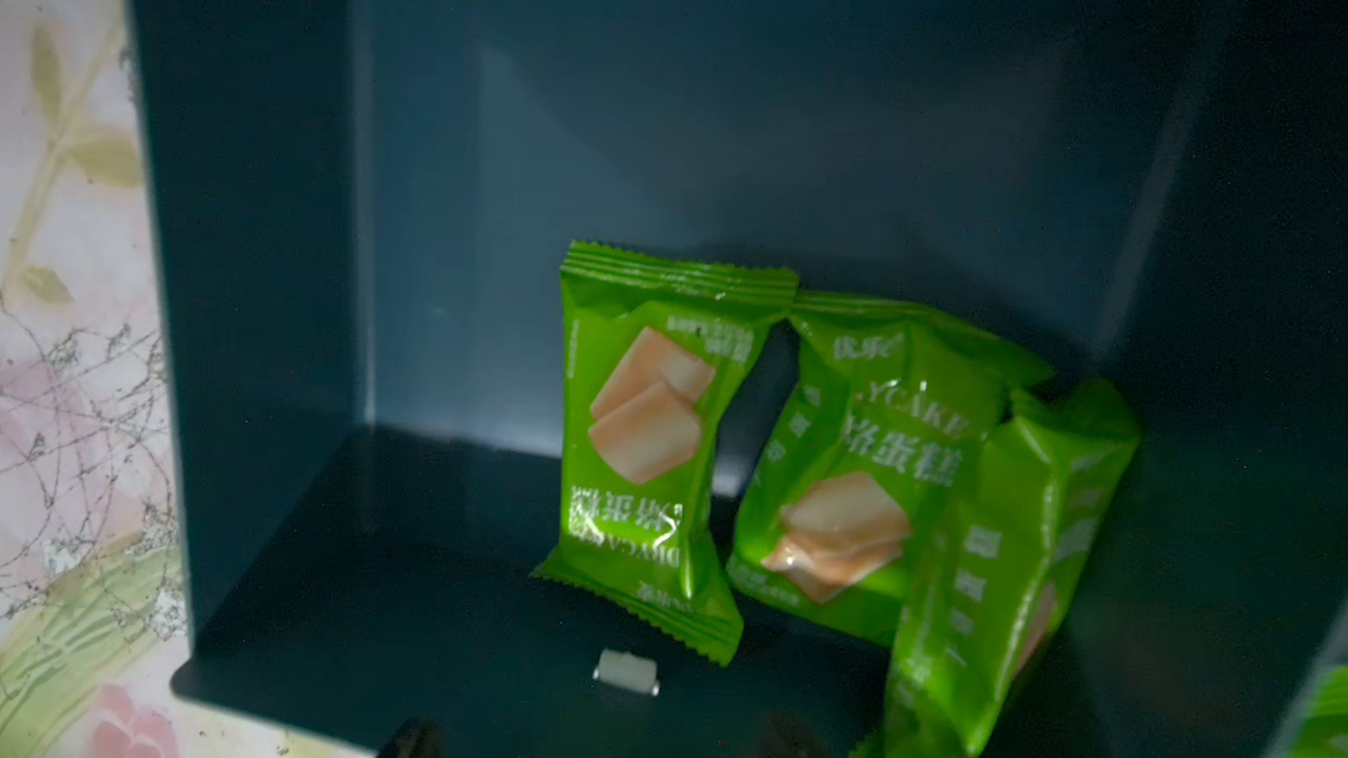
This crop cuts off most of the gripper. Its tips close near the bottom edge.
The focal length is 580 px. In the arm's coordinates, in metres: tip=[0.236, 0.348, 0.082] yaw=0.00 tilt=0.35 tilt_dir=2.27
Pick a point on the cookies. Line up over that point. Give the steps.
Cookies: pixel (646, 449)
Going straight down, the gripper lands at: (640, 605)
Error right in the image ≈ 0.000 m
Error up in the image ≈ 0.037 m
Image right, in the arm's axes = (cos(yaw), sin(yaw)) = (cos(0.00), sin(0.00)) = (1.000, 0.000)
Image up, in the arm's axes = (-sin(yaw), cos(yaw)) = (0.000, 1.000)
Move = error right * image right + error up * image up = 0.000 * (1.000, 0.000) + 0.037 * (0.000, 1.000) = (0.000, 0.037) m
Goal = tip + move = (0.236, 0.348) + (0.000, 0.037) = (0.236, 0.385) m
Length of the move = sqrt(0.000^2 + 0.037^2) = 0.037 m
Lined up to begin with (within 0.02 m)? 0.037 >= 0.02, so no
